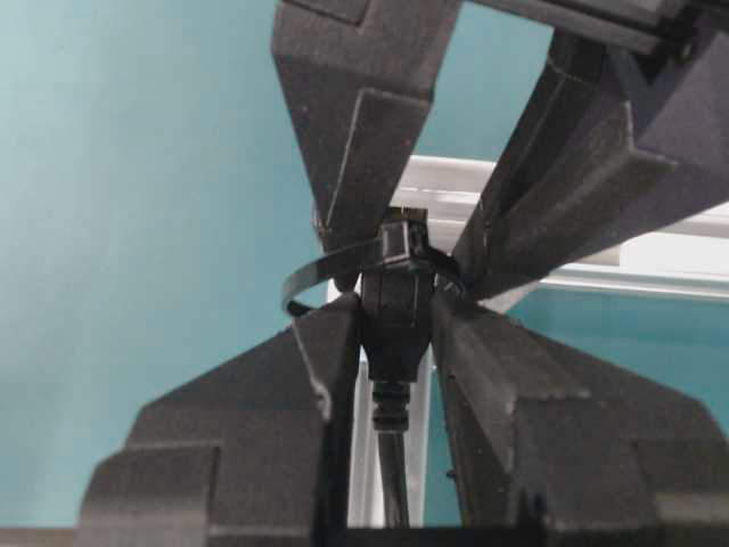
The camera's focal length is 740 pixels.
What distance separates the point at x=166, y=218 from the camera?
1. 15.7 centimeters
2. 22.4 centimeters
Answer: 2. 22.4 centimeters
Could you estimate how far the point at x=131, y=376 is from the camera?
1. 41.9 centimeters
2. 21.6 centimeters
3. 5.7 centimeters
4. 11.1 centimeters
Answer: 2. 21.6 centimeters
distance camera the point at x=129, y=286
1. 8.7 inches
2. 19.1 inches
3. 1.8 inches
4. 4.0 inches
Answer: 1. 8.7 inches
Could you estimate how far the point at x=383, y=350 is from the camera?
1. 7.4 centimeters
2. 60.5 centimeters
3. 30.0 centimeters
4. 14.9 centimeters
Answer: 4. 14.9 centimeters
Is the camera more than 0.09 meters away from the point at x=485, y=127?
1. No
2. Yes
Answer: 2. Yes
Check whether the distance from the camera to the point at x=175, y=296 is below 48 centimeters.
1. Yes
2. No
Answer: 1. Yes
